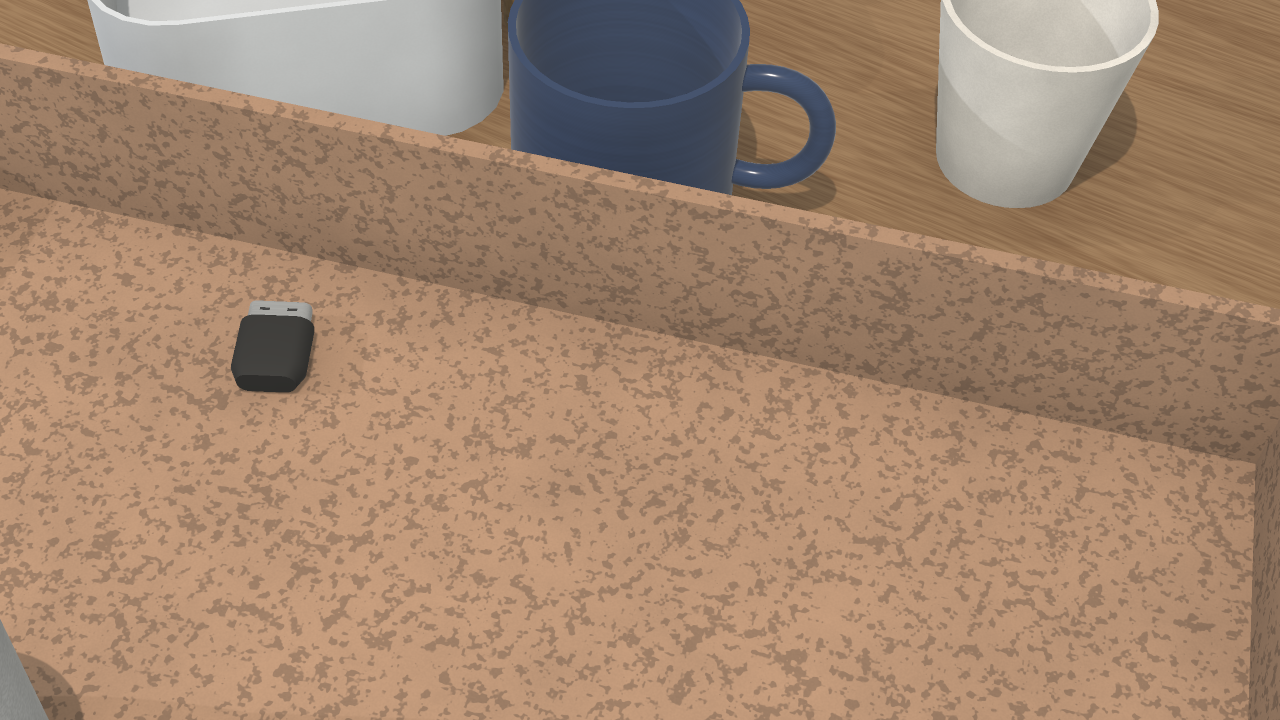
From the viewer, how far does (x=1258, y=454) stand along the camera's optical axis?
612 millimetres

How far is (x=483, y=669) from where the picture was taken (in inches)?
21.71

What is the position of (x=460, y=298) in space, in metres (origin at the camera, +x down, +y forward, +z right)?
(-0.023, 0.652, -0.068)

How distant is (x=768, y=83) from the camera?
2.074 feet

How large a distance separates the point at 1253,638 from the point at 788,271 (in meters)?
0.198

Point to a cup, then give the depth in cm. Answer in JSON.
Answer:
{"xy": [1027, 107], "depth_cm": 64.5}

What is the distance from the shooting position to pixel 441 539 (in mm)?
582

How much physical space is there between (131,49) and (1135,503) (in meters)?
0.407

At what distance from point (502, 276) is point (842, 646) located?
7.49 inches

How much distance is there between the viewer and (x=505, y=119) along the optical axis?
0.720 meters

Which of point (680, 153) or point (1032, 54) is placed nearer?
point (680, 153)

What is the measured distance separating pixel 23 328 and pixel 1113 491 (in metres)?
0.401

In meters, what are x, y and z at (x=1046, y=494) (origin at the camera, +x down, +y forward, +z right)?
(0.047, 0.604, 0.144)

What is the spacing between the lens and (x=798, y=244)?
1.937 feet

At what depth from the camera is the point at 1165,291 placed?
57.0 cm

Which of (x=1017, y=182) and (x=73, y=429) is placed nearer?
(x=73, y=429)

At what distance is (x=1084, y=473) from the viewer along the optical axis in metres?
0.611

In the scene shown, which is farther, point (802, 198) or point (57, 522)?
point (802, 198)
